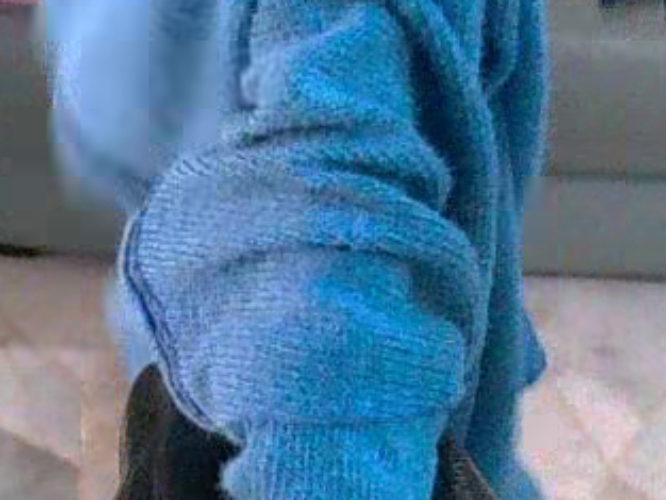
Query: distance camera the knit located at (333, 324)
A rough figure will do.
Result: 6cm
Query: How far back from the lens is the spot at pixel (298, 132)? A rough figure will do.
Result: 7cm
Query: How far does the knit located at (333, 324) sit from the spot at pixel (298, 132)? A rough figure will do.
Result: 2cm
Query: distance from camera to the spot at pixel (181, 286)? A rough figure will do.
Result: 7cm
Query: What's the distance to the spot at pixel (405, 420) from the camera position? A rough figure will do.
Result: 6cm
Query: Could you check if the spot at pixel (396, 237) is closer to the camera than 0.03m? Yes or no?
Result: no
